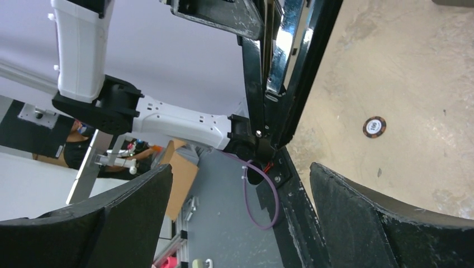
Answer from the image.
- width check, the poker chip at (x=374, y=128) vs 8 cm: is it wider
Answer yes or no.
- no
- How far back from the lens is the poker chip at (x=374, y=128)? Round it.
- approx. 42 cm
